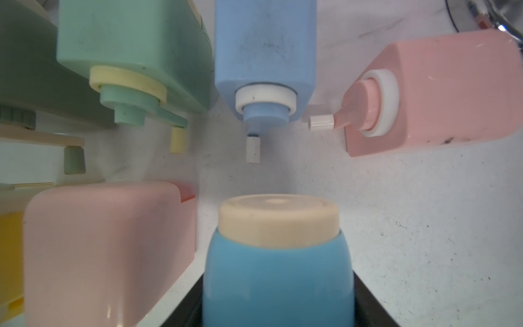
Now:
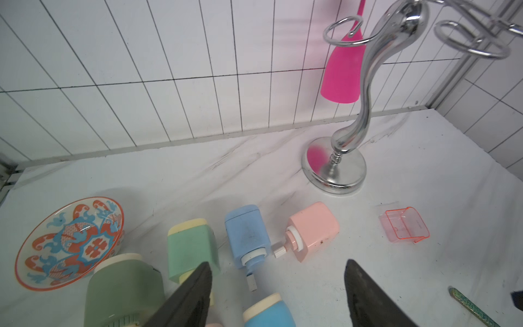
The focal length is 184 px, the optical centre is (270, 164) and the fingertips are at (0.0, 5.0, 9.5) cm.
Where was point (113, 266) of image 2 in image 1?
out of view
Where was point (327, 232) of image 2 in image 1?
[477, 122]
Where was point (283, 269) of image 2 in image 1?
[312, 153]
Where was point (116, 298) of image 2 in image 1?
out of view
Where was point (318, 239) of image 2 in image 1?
[441, 132]
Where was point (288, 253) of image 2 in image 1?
[335, 131]
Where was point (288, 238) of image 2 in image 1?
[362, 98]
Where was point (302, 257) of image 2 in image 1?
[367, 150]
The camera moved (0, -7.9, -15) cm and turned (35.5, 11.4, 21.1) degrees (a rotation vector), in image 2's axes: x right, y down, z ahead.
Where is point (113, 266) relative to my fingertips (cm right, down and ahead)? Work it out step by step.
In image 1: out of view, so can't triangulate
Estimated depth ≈ 21.3 cm
Right of the camera ≈ -18.3 cm
Down from the camera ≈ 11.1 cm
Offset = (right, down, depth) − fingertips = (-18.3, 11.1, 21.3) − (0.0, 5.0, 9.5) = (-18.3, 6.1, 11.8) cm
Would closing now pinch that exact spot? no
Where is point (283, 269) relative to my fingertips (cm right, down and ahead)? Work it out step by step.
In image 1: (312, 153)
Lens distortion: small, but non-square pixels can throw off triangulation
Estimated depth ≈ 29.4 cm
Right of the camera ≈ 2.0 cm
Down from the camera ≈ 15.8 cm
Offset = (right, down, depth) − fingertips = (2.0, 15.8, 29.4) − (0.0, 5.0, 9.5) = (2.0, 10.8, 19.9) cm
Would closing now pinch that exact spot? no
